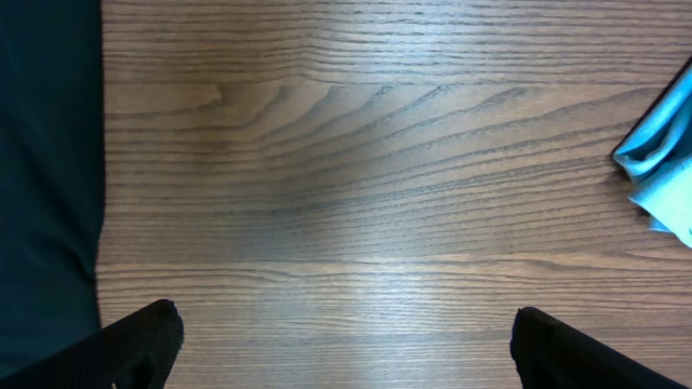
- Approach-axis distance from fingertips to the blue cloth at column 654, row 151, please. Give it in inches.
- approximately 6.0 in
- left or right for the blue cloth at column 654, row 151
- right
